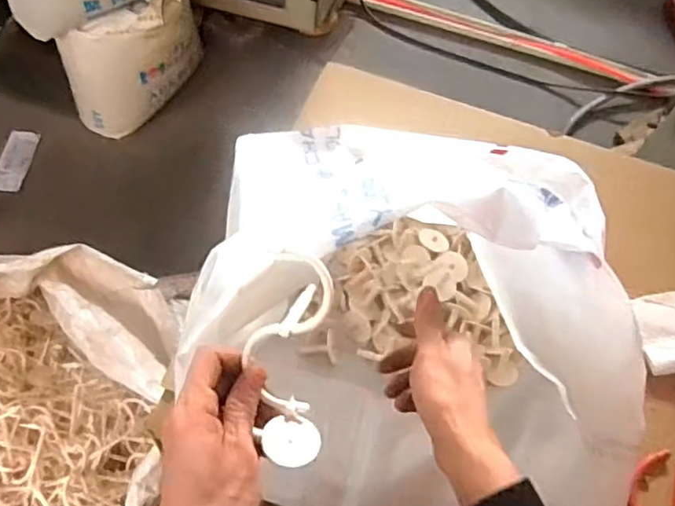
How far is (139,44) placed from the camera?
1388mm

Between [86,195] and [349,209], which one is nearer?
[349,209]

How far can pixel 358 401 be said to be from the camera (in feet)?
2.140

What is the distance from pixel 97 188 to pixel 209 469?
159.8 cm

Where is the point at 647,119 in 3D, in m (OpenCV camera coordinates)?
(0.944, -0.411, 1.938)

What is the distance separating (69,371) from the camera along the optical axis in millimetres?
1191

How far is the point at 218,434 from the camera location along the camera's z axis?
15.20 inches

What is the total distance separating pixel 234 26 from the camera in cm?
172.2

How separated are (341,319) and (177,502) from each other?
346 mm

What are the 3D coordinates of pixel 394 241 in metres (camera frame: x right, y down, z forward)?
(0.065, -0.015, 0.741)

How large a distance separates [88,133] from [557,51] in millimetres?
1484

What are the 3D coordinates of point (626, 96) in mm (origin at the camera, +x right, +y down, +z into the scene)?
(899, -491, 1965)

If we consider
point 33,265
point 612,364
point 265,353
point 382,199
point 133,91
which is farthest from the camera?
point 133,91

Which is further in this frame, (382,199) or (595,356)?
(595,356)

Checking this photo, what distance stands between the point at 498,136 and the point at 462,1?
1.216 m

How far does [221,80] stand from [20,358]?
0.982 metres

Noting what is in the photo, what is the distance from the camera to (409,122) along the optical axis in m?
1.022

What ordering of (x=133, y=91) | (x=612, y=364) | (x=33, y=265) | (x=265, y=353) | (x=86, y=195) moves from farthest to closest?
(x=86, y=195), (x=133, y=91), (x=33, y=265), (x=265, y=353), (x=612, y=364)

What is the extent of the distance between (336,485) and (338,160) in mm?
353

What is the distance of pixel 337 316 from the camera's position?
68.4cm

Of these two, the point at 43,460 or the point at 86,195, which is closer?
the point at 43,460

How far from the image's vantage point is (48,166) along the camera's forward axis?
1.701 metres

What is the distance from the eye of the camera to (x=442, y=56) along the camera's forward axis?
81.25 inches
